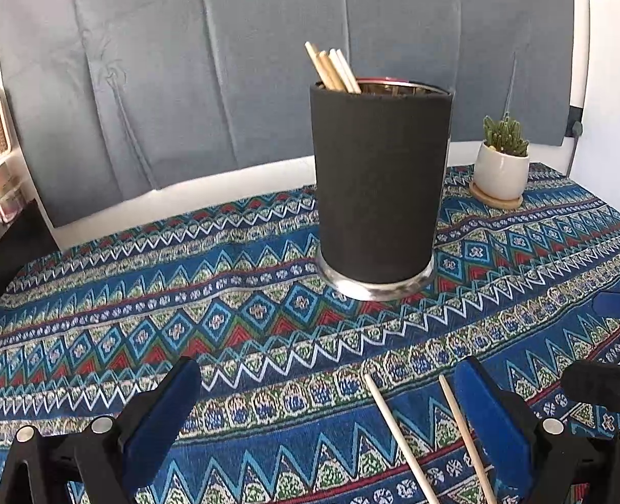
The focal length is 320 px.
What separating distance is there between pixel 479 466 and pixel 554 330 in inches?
5.70

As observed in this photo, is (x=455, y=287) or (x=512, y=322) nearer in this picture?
(x=512, y=322)

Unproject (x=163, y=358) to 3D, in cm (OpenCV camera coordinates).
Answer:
(-11.9, 8.3, 22.3)

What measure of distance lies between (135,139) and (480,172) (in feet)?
1.686

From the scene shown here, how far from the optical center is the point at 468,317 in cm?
22.9

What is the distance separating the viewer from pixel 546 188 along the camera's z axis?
16.42 inches

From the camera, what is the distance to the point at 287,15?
36.7 cm

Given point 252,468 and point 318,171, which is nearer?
point 252,468

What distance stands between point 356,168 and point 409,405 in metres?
0.160

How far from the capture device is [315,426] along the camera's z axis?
17.5 cm

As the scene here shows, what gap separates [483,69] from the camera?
462mm

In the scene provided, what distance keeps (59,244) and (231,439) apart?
56.2 cm

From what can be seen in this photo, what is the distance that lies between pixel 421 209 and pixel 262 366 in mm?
162

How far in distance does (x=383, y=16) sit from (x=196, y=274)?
463mm

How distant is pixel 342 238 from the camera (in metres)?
0.246

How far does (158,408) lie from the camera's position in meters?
0.077

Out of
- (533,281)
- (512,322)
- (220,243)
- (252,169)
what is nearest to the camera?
(512,322)

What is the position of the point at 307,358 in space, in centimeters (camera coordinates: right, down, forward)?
(-0.2, 7.6, 21.6)

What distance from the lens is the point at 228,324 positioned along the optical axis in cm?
24.7

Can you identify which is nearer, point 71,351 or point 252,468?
point 252,468

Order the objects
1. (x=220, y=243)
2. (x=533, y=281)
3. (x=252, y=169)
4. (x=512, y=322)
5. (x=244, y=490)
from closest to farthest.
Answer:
1. (x=244, y=490)
2. (x=512, y=322)
3. (x=533, y=281)
4. (x=220, y=243)
5. (x=252, y=169)

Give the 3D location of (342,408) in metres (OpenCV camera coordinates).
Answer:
(0.020, 0.100, 0.183)

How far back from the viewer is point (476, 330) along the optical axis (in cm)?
22.0
